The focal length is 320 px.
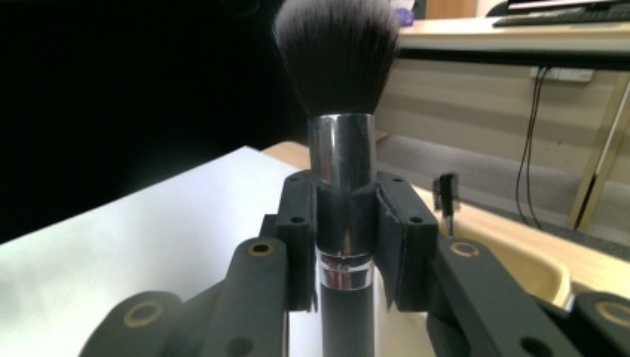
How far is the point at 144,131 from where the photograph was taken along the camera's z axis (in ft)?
3.896

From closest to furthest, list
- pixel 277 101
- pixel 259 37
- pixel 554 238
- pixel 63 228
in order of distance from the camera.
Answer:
pixel 554 238 → pixel 63 228 → pixel 259 37 → pixel 277 101

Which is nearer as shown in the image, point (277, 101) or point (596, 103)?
point (596, 103)

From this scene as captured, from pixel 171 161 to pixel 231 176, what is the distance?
0.872 m

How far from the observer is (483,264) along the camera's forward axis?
64 mm

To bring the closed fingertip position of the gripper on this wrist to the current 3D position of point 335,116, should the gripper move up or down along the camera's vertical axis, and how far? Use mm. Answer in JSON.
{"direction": "up", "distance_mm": 24}

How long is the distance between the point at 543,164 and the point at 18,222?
6.083ft

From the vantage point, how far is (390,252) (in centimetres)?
8.0

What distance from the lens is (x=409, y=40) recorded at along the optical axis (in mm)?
1326

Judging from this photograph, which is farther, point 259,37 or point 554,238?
point 259,37

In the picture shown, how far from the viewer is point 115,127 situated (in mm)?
1113

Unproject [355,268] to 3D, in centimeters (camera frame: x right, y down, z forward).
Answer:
(1.2, 2.5, 8.9)

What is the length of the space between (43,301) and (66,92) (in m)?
0.903

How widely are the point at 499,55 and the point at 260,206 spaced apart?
802mm

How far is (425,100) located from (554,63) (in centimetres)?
68.6

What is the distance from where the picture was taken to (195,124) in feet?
4.325

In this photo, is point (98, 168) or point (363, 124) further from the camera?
point (98, 168)

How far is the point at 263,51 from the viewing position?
57.57 inches

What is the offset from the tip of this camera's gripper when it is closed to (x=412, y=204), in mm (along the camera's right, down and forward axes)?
(16, -2, -31)

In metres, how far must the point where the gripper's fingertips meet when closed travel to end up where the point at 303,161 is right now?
0.498

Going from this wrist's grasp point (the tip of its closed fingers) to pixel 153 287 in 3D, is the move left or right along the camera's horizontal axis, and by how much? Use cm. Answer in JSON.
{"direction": "left", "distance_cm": 17.7}

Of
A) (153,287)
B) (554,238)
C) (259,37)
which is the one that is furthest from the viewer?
(259,37)

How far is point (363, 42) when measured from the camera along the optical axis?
0.081 m

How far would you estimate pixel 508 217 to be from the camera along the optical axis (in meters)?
1.395

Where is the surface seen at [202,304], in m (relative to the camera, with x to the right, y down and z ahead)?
(-0.022, 0.025, 0.064)

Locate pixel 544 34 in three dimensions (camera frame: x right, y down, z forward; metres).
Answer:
(0.735, -0.457, 1.017)

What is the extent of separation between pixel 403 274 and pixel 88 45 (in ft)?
4.123
